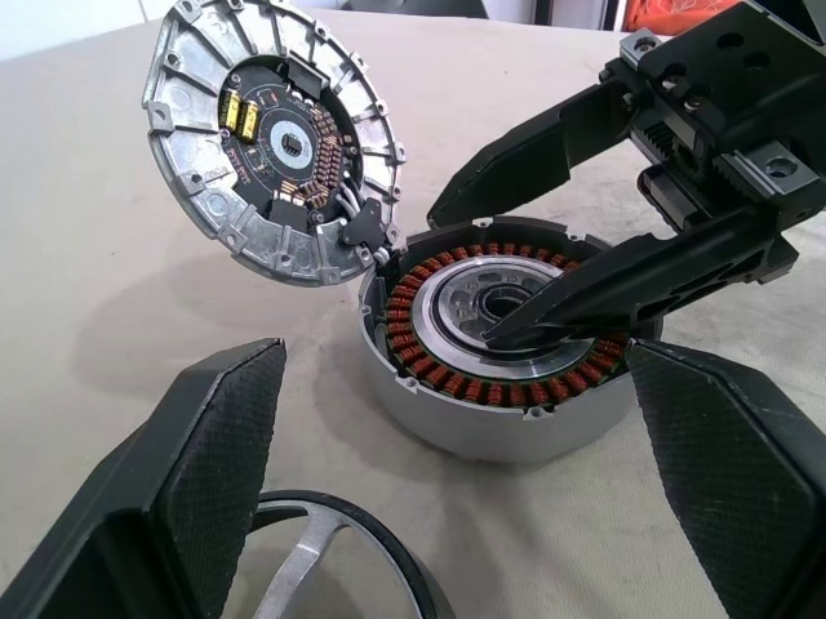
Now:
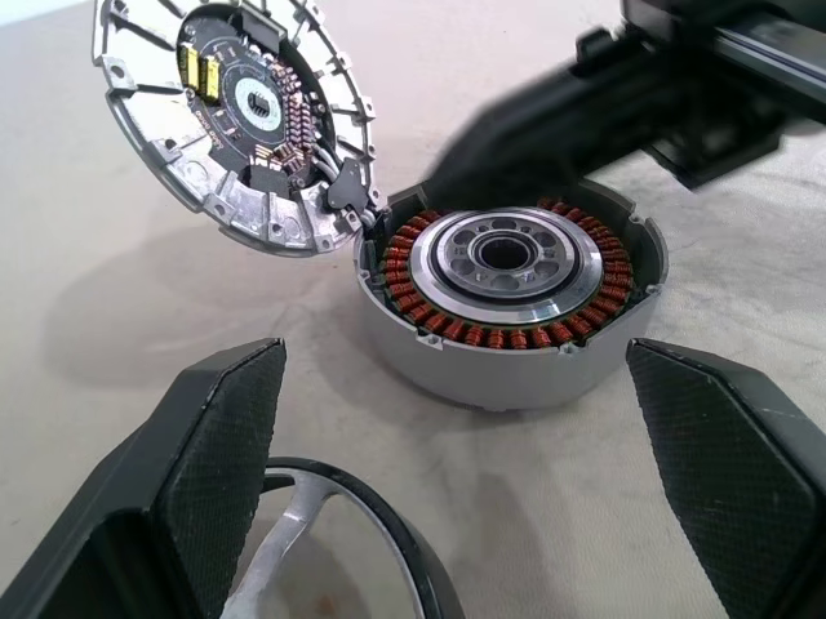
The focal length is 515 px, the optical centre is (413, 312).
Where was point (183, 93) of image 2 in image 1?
[219, 133]
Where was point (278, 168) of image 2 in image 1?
[300, 203]
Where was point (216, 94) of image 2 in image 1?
[250, 135]
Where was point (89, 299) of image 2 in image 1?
[107, 320]
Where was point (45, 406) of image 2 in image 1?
[60, 425]
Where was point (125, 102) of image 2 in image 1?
[163, 141]
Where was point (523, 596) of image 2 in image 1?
out of view
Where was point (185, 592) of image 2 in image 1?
on the gripper
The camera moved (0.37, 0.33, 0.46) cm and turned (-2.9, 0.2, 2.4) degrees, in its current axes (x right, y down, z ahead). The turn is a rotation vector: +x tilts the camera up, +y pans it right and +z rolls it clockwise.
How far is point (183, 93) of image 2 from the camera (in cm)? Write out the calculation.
Match in image 1: (219, 133)
Lens distortion: small
Without the rotation = (219, 133) rotated by (2.9, -0.2, -2.4) degrees = (205, 112)
Disparity in x = 205 - 183 = 22 px
Pixels from centre = 205 - 413 = -208 px
Depth = (focal length × move right - pixels from centre × move ahead) / disparity = (515 × 0.37 - (-208) × 0.46) / 22 = (190.55 - (-95.68)) / 22 = 286.23 / 22 = 13.0 cm
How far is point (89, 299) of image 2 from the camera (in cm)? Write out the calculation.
Match in image 1: (107, 320)
Lens distortion: small
Without the rotation = (107, 320) rotated by (2.9, -0.2, -2.4) degrees = (105, 307)
Disparity in x = 105 - 89 = 16 px
Pixels from centre = 105 - 413 = -308 px
Depth = (focal length × move right - pixels from centre × move ahead) / disparity = (515 × 0.37 - (-308) × 0.46) / 16 = (190.55 - (-141.68)) / 16 = 332.23 / 16 = 20.8 cm
